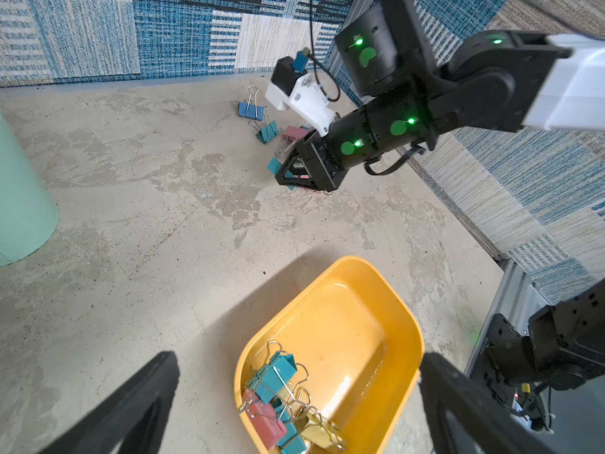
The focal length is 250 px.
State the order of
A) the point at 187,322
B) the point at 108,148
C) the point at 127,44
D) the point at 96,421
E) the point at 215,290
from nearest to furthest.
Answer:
1. the point at 96,421
2. the point at 187,322
3. the point at 215,290
4. the point at 108,148
5. the point at 127,44

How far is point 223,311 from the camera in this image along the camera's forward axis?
32.3 centimetres

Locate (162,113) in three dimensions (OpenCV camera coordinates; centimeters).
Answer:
(-24.1, -18.3, 43.2)

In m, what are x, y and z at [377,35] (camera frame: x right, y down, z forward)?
(0.063, -0.150, 0.209)

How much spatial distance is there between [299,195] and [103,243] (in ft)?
0.968

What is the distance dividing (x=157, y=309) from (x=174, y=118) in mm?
306

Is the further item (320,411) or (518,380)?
(518,380)

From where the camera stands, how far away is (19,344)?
0.778ft

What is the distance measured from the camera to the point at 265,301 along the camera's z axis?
0.351 metres

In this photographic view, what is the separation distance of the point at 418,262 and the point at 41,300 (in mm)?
562

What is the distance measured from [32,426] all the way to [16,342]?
0.071 m

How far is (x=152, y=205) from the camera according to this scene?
1.147 ft

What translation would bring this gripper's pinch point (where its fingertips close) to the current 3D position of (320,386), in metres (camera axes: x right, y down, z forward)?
(0.023, 0.141, 0.230)

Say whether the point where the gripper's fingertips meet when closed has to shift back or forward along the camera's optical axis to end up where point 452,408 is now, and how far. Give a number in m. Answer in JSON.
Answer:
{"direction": "back", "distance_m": 0.021}

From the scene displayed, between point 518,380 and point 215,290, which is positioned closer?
point 215,290

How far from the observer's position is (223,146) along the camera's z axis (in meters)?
0.451

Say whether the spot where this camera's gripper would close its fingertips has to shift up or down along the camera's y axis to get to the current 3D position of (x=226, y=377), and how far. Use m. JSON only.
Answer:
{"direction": "down", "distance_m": 0.111}

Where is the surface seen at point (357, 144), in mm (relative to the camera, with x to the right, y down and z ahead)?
(62, -88, 284)

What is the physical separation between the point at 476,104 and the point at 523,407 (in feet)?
1.571

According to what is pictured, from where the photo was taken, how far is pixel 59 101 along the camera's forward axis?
366 mm

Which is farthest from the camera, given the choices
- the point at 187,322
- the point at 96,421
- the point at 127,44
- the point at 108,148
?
the point at 127,44

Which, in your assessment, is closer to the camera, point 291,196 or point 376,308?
point 376,308

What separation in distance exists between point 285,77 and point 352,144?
10.1 cm

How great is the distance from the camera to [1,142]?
0.197m

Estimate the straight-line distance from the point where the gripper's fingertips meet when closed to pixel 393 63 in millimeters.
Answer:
233

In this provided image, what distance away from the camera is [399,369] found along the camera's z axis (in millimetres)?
345

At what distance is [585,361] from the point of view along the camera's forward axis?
33.4 cm
